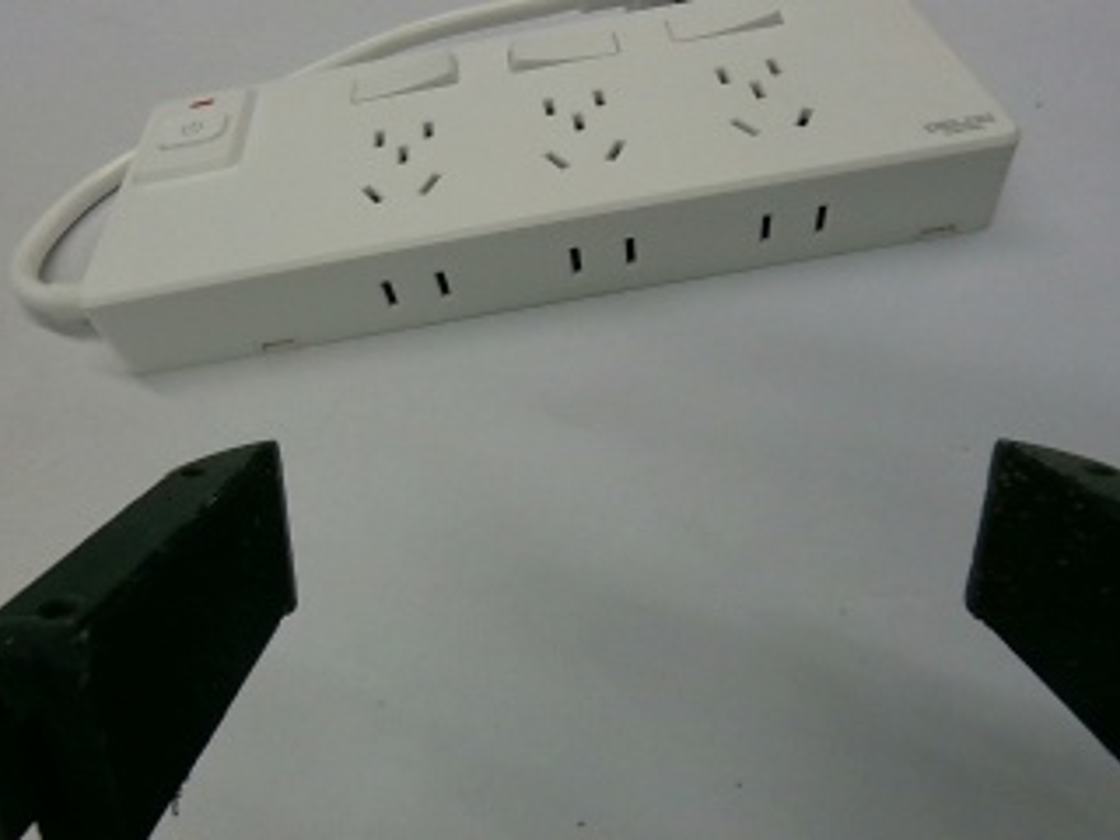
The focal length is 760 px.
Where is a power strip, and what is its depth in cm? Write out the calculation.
Location: (614, 152)
Opposite edges: (99, 242), (981, 90)
Span in pixels = sqrt((981 - 99)^2 + (242 - 90)^2) = 895 px
Physical span ≈ 21.0 cm
Distance = focal length * physical span / span in pixels = 760 * 21.0 / 895 = 17.8 cm
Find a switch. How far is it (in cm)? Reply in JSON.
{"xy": [547, 47], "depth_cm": 20.7}
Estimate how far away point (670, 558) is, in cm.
14.0
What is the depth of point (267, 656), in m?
0.138
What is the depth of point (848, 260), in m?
0.179
